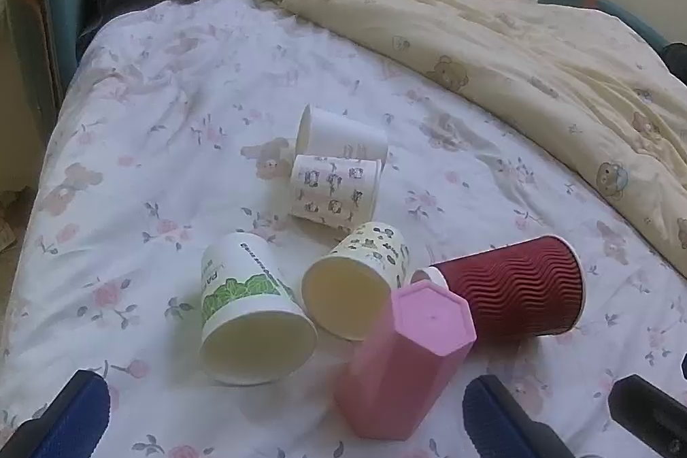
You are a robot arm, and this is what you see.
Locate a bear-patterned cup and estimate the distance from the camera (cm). (361, 280), 27.2 centimeters
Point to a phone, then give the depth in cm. No phone in view, so I can't say.
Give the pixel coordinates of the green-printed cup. (249, 317)
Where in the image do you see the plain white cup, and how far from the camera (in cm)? (341, 137), 37.8 centimeters
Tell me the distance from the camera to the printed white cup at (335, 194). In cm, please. Maybe 33.5 centimeters.
